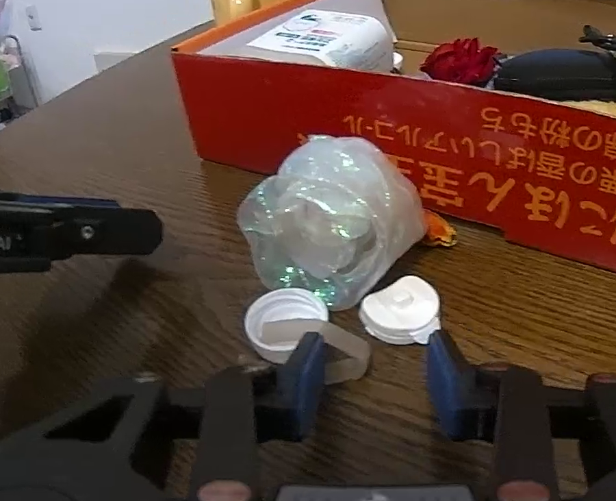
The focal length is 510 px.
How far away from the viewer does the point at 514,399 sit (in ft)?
0.263

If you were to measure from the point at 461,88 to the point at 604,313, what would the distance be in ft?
0.332

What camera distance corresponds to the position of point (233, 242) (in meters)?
0.237

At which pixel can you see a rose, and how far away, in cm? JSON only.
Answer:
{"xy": [461, 59], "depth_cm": 27.4}

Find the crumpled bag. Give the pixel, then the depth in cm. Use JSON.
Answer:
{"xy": [331, 210], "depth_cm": 16.5}

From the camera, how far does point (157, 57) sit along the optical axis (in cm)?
52.4

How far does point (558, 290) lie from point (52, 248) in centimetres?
18.2

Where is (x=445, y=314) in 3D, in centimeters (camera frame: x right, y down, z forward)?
(5.1, 2.4, 18.4)

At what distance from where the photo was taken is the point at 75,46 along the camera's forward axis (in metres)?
1.298

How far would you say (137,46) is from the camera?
1.129 meters

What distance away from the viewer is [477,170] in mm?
192

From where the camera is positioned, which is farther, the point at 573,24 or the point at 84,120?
the point at 84,120

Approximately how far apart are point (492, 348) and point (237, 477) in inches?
5.03

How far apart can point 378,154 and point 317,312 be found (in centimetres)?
6.1

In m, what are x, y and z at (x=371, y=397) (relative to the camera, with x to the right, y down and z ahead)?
(0.020, 0.049, 0.162)

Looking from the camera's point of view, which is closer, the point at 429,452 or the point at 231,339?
the point at 429,452

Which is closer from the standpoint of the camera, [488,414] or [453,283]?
[488,414]

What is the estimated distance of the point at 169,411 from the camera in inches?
3.49

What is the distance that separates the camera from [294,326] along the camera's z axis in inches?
6.98
